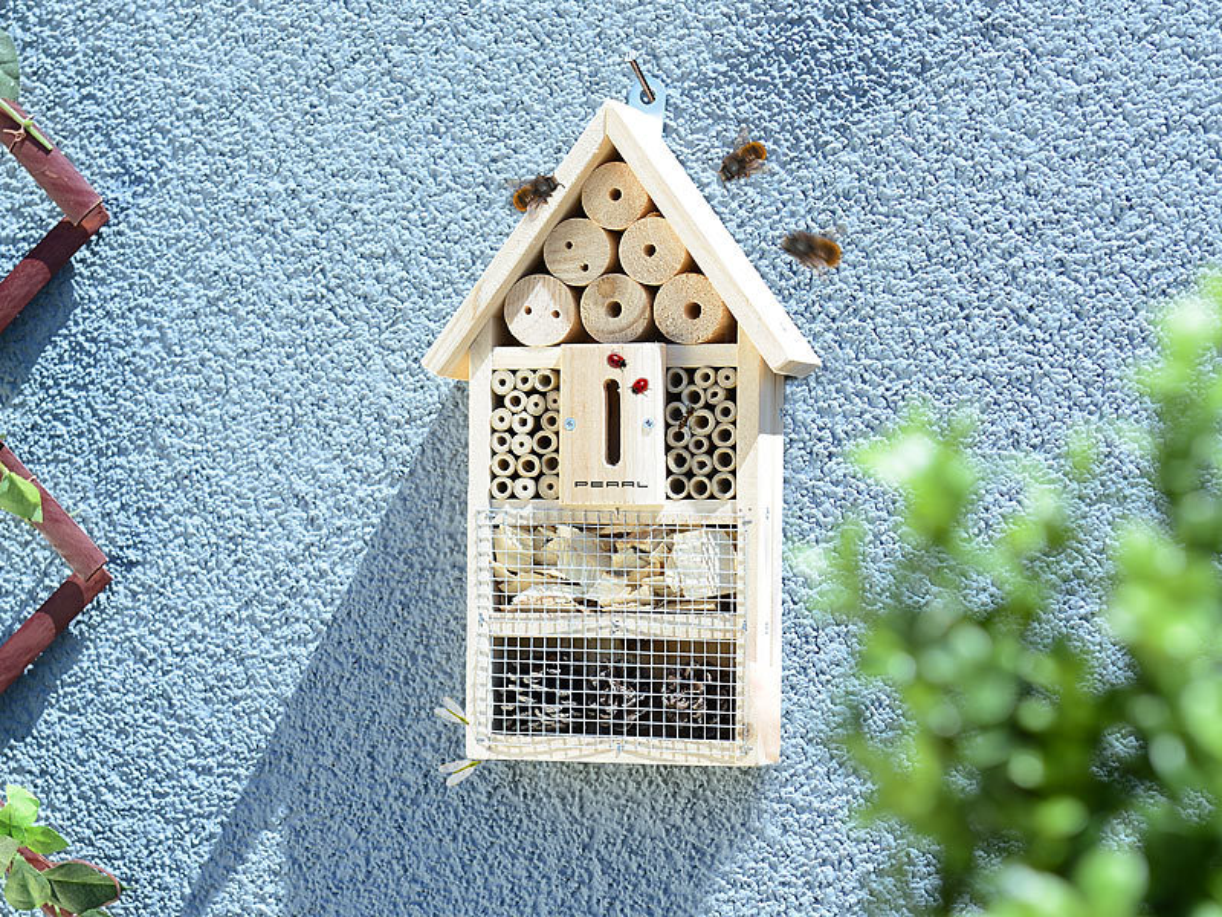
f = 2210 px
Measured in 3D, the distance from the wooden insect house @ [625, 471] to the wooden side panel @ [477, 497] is 7.4 cm.
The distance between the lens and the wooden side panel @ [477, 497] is 96.4 cm.
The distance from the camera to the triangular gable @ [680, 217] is 92.1 cm.
